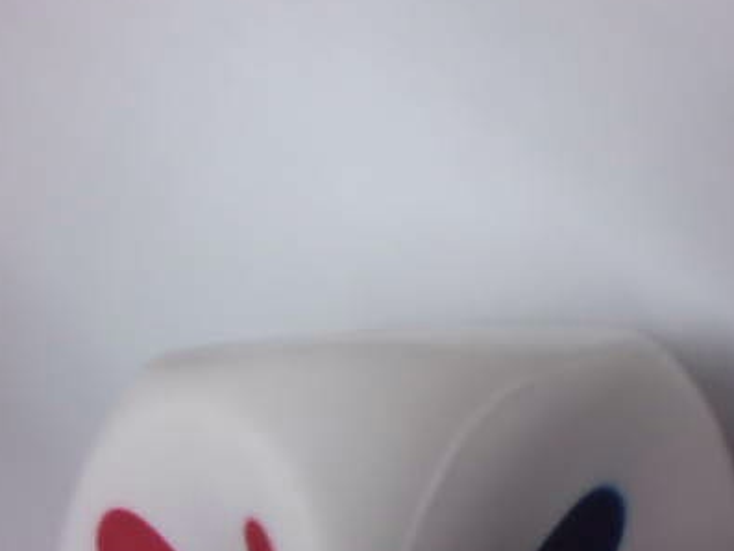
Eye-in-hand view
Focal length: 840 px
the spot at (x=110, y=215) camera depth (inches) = 10.2
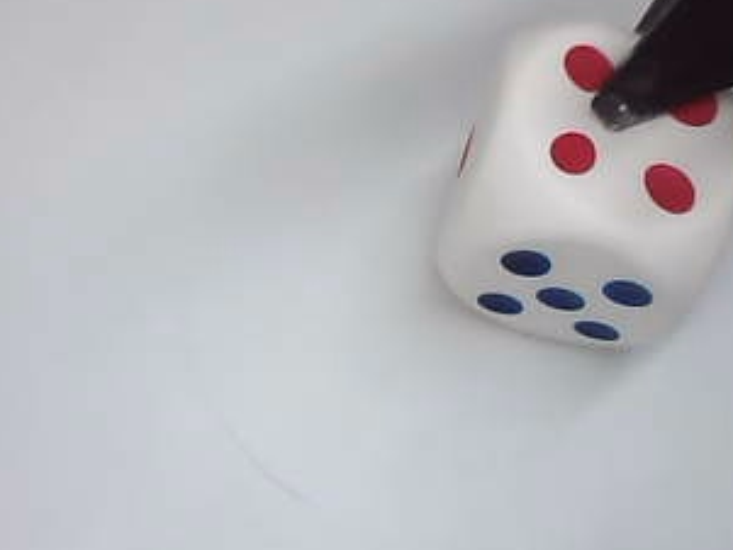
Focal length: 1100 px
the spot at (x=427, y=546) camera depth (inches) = 13.5
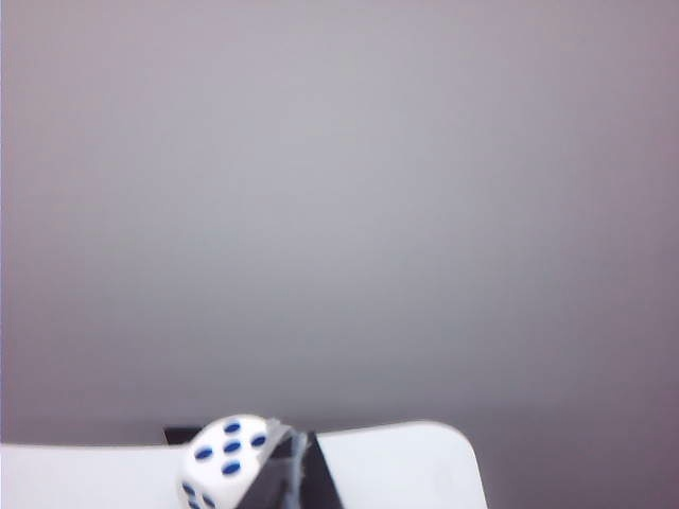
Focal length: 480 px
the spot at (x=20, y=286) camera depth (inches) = 35.4
